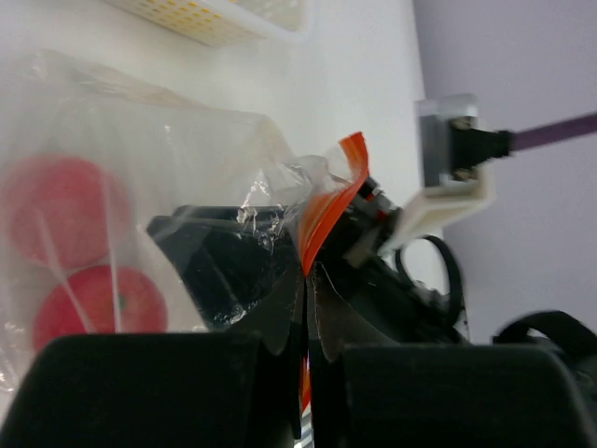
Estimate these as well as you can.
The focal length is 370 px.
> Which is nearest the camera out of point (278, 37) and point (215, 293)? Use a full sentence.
For point (278, 37) versus point (215, 293), closer to the camera is point (215, 293).
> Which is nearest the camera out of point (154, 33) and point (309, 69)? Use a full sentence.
For point (154, 33) versus point (309, 69), closer to the camera is point (154, 33).
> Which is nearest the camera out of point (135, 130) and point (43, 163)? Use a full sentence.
For point (135, 130) versus point (43, 163), closer to the camera is point (43, 163).
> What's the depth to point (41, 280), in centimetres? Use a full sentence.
The distance between the lens and point (41, 280) is 25.1 cm.
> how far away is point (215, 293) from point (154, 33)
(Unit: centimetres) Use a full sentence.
The estimated distance from point (215, 293) to point (154, 33) is 26.4 cm.
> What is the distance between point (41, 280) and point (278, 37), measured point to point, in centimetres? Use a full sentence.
The estimated distance from point (278, 37) to point (41, 280) is 25.4 cm.
